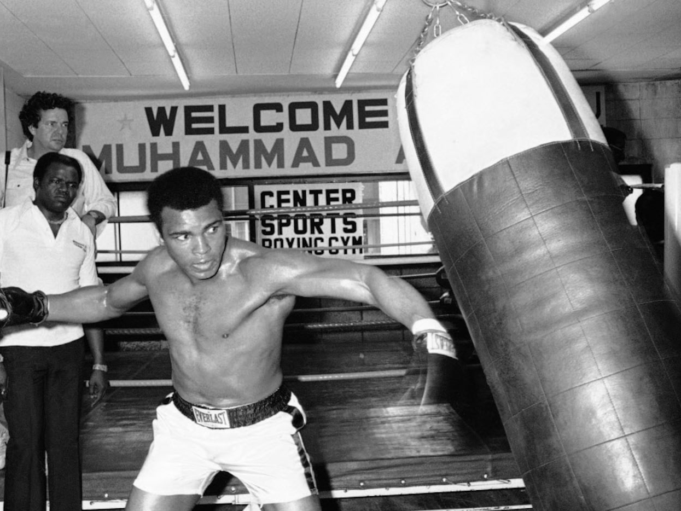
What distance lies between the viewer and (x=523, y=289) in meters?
1.99

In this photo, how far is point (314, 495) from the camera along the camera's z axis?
2.11 meters

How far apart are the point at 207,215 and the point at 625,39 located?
249 inches

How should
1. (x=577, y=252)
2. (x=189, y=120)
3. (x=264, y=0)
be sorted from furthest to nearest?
(x=189, y=120), (x=264, y=0), (x=577, y=252)

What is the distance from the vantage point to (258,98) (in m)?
8.52

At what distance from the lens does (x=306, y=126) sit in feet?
27.9

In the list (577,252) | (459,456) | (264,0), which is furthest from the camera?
(264,0)

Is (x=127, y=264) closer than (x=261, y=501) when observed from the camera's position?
No

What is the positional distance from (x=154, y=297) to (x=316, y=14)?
4283 mm

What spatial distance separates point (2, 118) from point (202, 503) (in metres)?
5.51

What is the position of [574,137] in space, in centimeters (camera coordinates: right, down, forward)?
(71, -36, 214)

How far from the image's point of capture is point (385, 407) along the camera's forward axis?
4.44 meters

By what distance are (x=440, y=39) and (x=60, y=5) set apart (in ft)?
13.9

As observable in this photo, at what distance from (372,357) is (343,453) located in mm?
3363

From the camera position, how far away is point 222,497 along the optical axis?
2.98 m

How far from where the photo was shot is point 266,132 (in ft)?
27.8

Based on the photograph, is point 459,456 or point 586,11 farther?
point 586,11

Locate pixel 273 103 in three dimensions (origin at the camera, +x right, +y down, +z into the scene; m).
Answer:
(-0.83, -1.86, 8.51)

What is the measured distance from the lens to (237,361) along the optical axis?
7.12 ft

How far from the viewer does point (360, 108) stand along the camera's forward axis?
337 inches

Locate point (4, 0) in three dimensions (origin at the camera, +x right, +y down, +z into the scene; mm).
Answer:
(-2585, -1960, 5313)

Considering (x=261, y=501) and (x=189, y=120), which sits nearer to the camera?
(x=261, y=501)

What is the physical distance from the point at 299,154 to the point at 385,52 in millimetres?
1864
